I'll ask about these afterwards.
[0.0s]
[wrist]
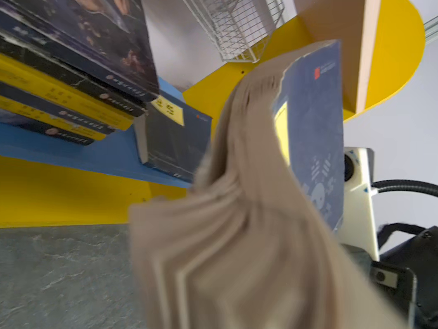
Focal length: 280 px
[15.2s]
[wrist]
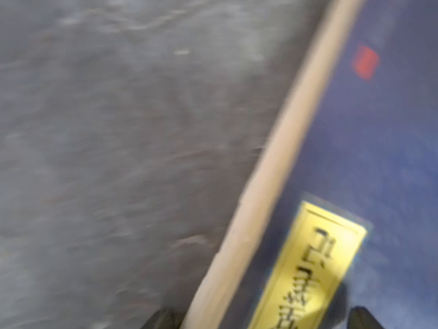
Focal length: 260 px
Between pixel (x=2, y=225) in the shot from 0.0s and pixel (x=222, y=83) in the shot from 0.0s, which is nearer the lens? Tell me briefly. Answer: Going with pixel (x=2, y=225) in the shot from 0.0s.
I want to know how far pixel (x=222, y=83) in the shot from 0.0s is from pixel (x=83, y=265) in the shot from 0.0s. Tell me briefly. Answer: My estimate is 357 millimetres.
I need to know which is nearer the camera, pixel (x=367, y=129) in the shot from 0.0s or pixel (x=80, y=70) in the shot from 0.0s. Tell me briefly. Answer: Pixel (x=80, y=70) in the shot from 0.0s is nearer.
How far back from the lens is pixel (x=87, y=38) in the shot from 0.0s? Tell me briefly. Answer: It's 172 millimetres away.
